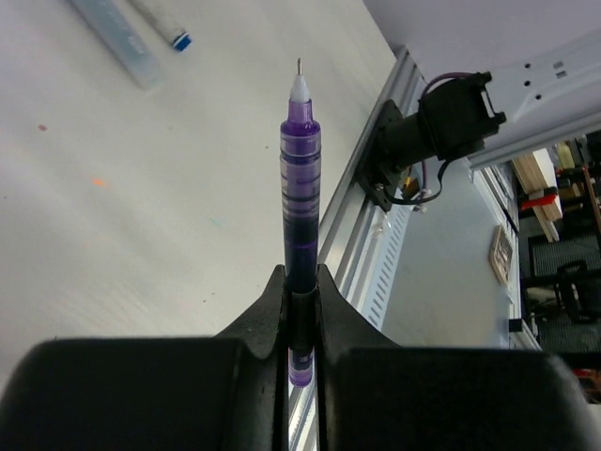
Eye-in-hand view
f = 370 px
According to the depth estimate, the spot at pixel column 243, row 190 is 313 mm from the camera.
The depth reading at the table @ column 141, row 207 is 243 mm.
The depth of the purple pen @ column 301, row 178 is 89 mm.
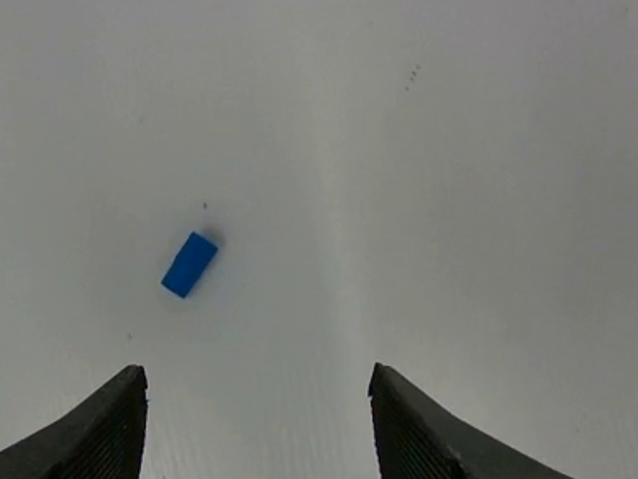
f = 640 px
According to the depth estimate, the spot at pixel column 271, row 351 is 312 mm from the camera.
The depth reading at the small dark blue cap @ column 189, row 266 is 312 mm.
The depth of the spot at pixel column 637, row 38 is 332 mm.
